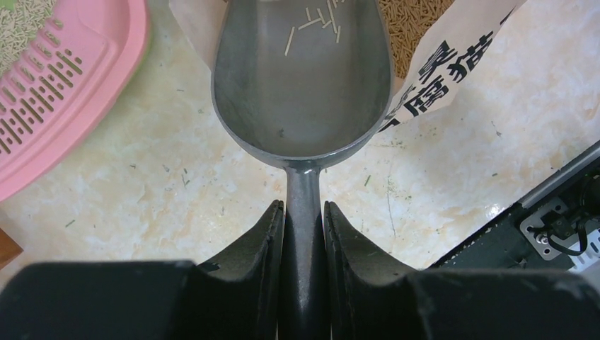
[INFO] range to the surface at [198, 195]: 14.3 inches
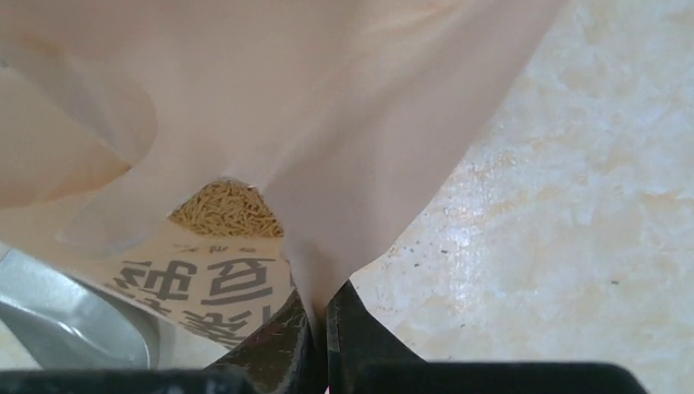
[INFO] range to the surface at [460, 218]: 14.1 inches
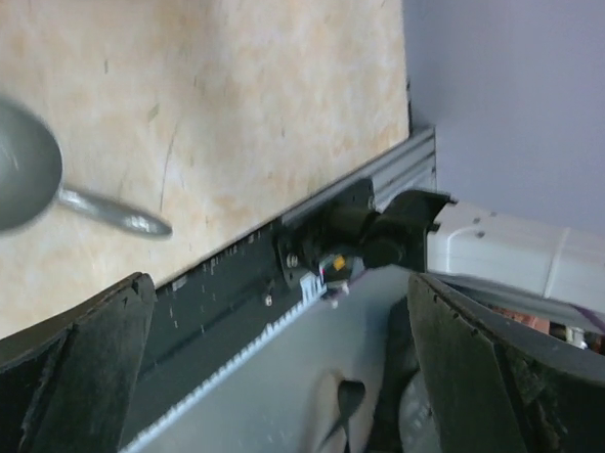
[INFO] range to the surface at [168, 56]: 14.2 inches
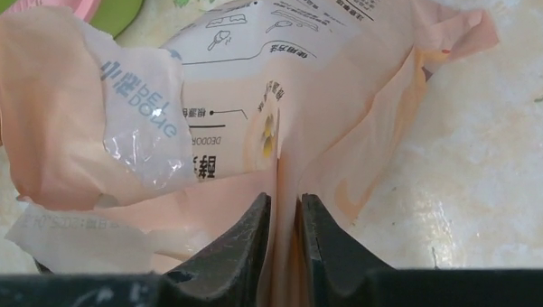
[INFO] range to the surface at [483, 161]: 10.9 inches
